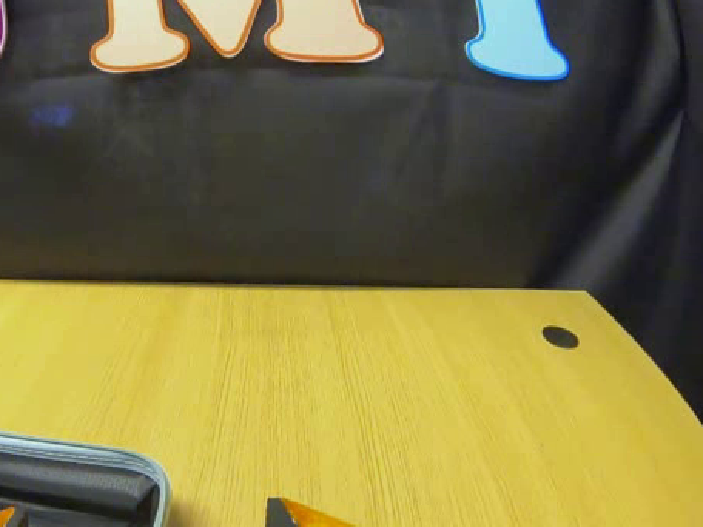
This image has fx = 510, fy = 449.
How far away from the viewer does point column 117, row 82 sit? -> 53.9 cm.
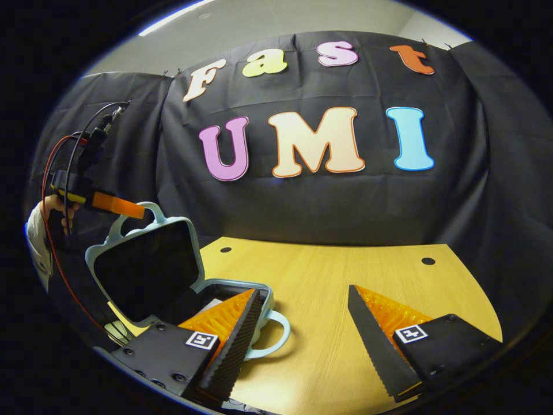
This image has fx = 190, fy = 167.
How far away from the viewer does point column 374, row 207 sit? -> 65.6 cm.
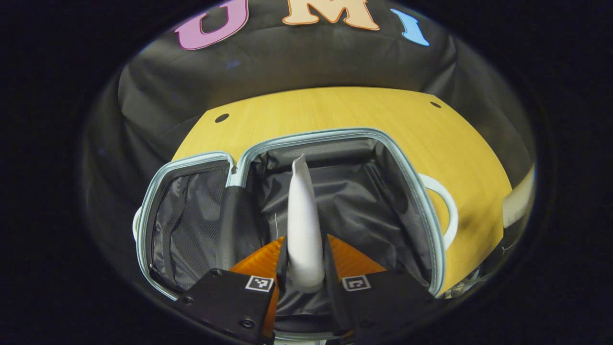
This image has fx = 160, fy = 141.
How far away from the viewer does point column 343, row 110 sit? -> 40.0 cm.
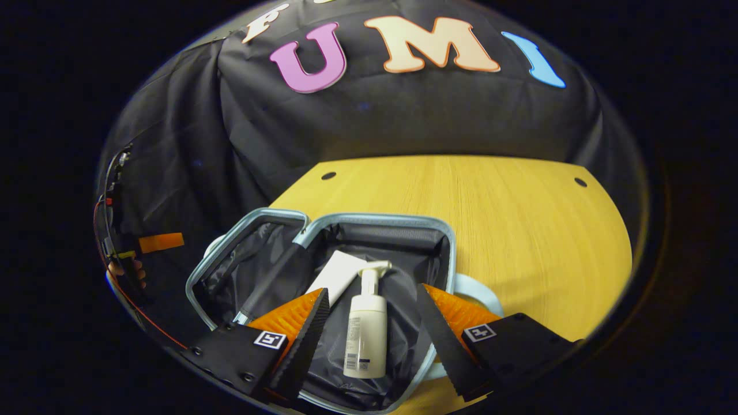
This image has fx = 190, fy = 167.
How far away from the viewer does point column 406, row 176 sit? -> 51.4 cm.
